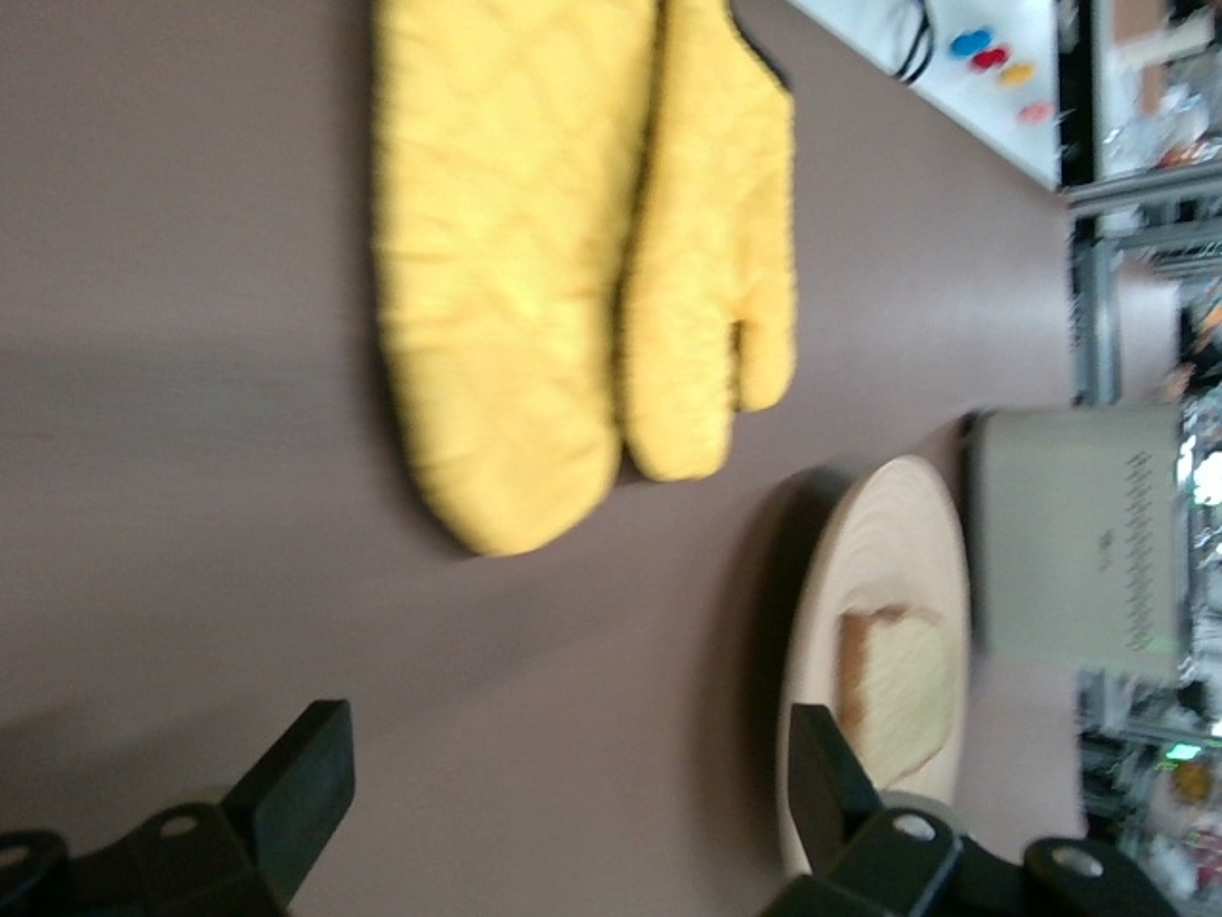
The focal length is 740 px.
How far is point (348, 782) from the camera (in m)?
0.15
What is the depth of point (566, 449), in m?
0.26
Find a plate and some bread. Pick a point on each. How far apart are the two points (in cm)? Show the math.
Plate: at (888, 549), depth ≈ 48.4 cm
Bread: at (898, 679), depth ≈ 49.0 cm
Gap in the image plane ≈ 8.7 cm
Depth gap = 49.0 - 48.4 = 0.6 cm
Distance = sqrt(gap in the image plane^2 + depth gap^2) = sqrt(8.7^2 + 0.6^2) = 8.7 cm
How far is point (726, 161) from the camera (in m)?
0.32
